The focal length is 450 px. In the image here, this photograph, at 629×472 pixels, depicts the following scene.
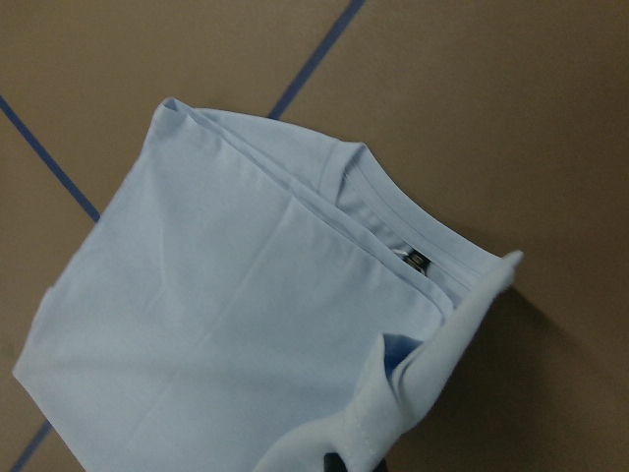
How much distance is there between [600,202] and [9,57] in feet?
1.884

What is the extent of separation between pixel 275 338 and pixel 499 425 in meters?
0.167

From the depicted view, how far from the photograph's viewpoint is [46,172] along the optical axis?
45.8 centimetres

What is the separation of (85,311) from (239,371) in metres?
0.173

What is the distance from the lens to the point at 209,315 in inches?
14.84

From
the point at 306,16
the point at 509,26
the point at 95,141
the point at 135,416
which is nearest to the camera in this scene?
the point at 509,26

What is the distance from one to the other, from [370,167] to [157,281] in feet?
0.690

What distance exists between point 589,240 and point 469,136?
3.95 inches

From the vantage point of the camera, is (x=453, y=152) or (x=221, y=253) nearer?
(x=453, y=152)

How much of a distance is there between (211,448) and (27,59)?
43.5 centimetres

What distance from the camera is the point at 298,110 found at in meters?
0.358

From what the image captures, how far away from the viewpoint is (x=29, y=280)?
458mm

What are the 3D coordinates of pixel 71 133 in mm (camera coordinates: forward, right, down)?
(448, -241, -100)

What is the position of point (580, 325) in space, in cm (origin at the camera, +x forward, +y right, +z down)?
(28.0, 16.3, 5.6)

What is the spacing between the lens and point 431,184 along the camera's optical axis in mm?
318

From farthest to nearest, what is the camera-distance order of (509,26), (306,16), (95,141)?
(95,141) > (306,16) > (509,26)

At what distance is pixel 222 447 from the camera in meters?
0.367

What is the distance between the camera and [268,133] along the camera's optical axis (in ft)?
1.195

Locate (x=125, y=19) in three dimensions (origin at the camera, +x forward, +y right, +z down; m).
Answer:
(0.428, -0.180, -0.203)

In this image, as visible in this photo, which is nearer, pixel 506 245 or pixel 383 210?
pixel 506 245

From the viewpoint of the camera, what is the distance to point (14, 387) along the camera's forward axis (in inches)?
18.04

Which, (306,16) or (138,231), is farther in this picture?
(138,231)

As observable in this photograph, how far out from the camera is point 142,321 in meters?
0.403
